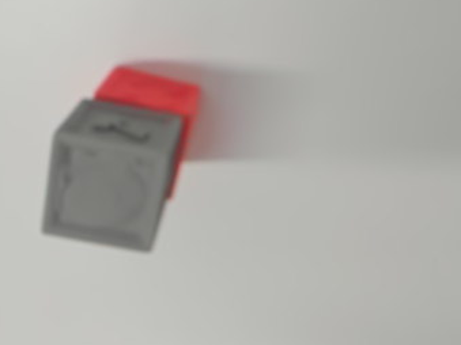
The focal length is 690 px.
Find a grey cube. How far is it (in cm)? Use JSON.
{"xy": [113, 150], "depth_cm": 32.7}
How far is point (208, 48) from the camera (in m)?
0.417
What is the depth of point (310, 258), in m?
0.460
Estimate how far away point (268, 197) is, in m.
0.447
